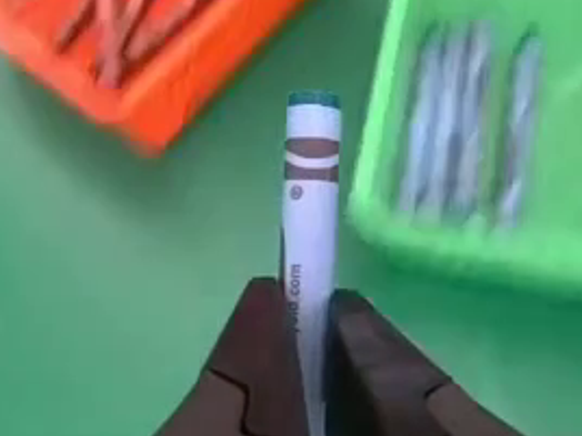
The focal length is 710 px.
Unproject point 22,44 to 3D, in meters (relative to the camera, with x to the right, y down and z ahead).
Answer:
(-0.087, -0.056, 0.220)

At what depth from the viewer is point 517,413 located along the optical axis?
21.9 centimetres

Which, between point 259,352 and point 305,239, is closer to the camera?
point 259,352

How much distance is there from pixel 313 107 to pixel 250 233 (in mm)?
138

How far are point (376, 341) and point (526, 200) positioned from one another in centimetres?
17.1

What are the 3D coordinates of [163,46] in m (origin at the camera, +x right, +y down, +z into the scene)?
(-0.052, -0.069, 0.280)

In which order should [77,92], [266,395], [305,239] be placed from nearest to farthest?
1. [266,395]
2. [305,239]
3. [77,92]

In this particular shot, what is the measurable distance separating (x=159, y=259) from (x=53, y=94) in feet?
0.279

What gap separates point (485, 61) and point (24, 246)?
183 mm

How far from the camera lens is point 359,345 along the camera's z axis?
3.30 inches

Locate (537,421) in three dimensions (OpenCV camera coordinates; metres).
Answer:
(0.074, 0.061, 0.218)

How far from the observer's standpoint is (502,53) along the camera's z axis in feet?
0.876

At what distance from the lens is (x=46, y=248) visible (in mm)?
257

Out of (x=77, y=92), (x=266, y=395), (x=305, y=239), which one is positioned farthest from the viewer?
(x=77, y=92)

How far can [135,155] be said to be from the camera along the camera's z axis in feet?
0.877

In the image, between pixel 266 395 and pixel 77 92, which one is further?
pixel 77 92

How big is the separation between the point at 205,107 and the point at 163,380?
106 millimetres

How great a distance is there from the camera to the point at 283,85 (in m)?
0.274

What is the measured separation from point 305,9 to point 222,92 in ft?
0.165

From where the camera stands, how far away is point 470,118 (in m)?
0.250

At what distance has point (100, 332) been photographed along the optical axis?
0.795 feet

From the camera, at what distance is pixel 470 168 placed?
0.794 feet
